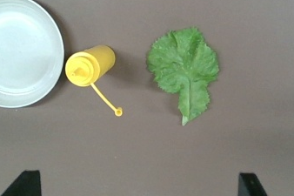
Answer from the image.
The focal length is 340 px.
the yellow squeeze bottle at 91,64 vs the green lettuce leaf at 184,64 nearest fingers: the yellow squeeze bottle
